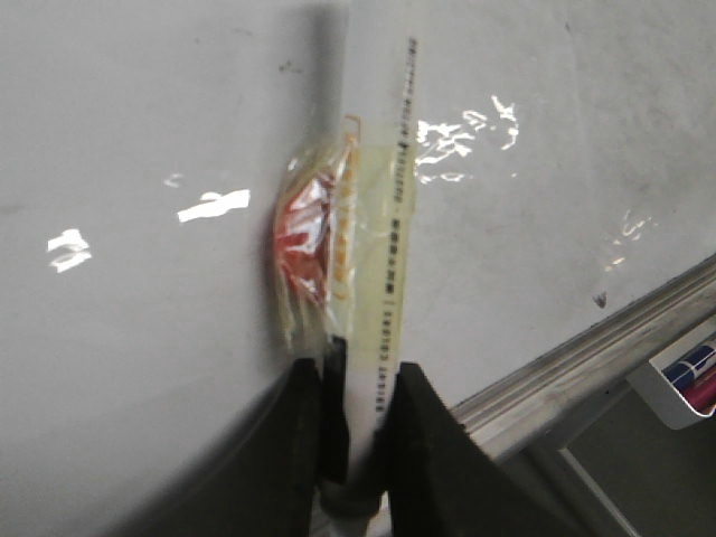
How far away does the spot at pixel column 147, row 71 sit from the point where this was shot, in centimetres?

10.4 centimeters, roughly.

What's the camera's distance to the spot at pixel column 684, row 78, in centimetres?

Depth: 20.3 centimeters.

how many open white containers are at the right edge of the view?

just one

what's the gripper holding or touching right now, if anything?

a long pale printed item with clear plastic and a red part

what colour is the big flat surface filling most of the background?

It's a light grey or off-white.

Is the spot at pixel column 577, row 251 located more distant from the camera compared to the spot at column 380, row 224?

yes

What depth does the camera see the spot at pixel column 682, row 194 at, in centimetres?

Around 20.7 centimeters.

